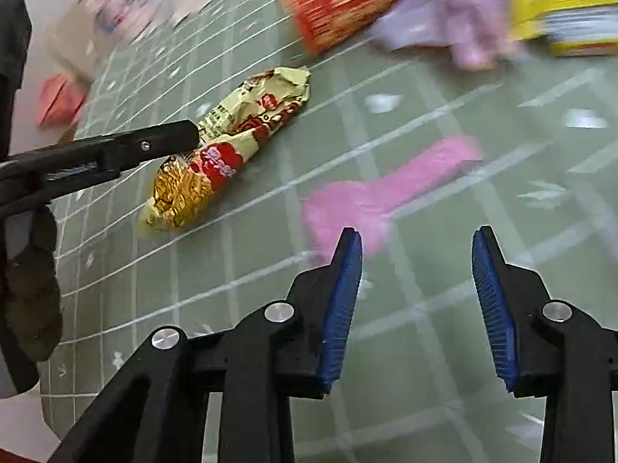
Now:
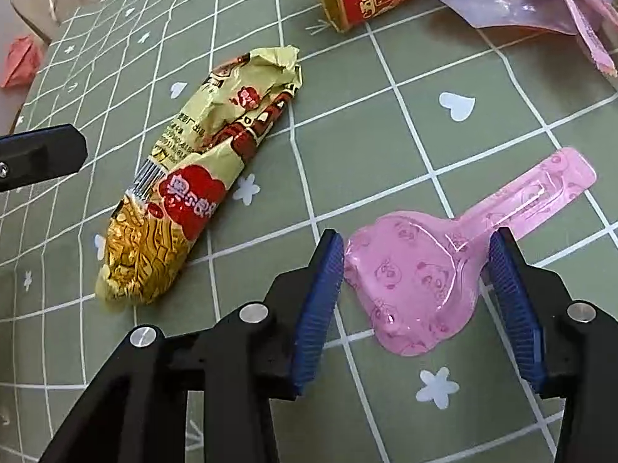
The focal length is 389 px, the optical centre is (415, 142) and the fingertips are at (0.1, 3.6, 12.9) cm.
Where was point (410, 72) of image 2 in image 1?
[351, 84]
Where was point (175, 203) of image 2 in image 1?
[208, 165]
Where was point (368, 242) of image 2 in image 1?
[319, 203]
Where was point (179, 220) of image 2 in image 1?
[209, 176]
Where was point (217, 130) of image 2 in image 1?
[244, 121]
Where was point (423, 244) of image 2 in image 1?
[353, 202]
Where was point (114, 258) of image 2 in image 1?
[158, 194]
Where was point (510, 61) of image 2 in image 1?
[428, 64]
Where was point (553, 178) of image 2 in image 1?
[444, 149]
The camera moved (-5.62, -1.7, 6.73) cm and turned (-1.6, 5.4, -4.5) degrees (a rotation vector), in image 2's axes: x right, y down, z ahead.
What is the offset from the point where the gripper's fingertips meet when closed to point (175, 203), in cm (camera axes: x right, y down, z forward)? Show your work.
Same point in image 1: (208, 165)
Lens distortion: too large to triangulate
Estimated depth ≈ 13.0 cm
Right of the camera ≈ -9.4 cm
Down from the camera ≈ 2.4 cm
From the fingertips = (right, down, depth) − fingertips = (-9.4, 2.4, 13.0) − (0.1, 3.6, 12.9) = (-9.5, -1.2, 0.1) cm
Would the fingertips close on that exact spot? no
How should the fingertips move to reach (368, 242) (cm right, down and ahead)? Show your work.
Same point in image 1: (319, 203)
Lens distortion: small
Corrected for the turn = (319, 203) rotated by (1.6, -5.4, 4.5) degrees = (275, 184)
Parallax in x = 275 − 368 = -93 px
Pixels from centre = 275 − 415 = -140 px
Depth = (focal length × move right − pixels from centre × move ahead) / parallax = (389 × (-5.62) − (-140) × 6.73) / (-93) = (-2186.18 − (-942.2)) / (-93) = -1243.98 / (-93) = 13.4 cm
Right of the camera = (x − centre x) × depth / focal length = (368 − 415) × 13.4 / 389 = -1.6 cm
Down from the camera = (y − centre y) × depth / focal length = (242 − 142) × 13.4 / 389 = 3.4 cm
From the fingertips = (right, down, depth) − fingertips = (-1.6, 3.4, 13.4) − (0.1, 3.6, 12.9) = (-1.7, -0.2, 0.5) cm
Would the fingertips close on that exact spot? yes
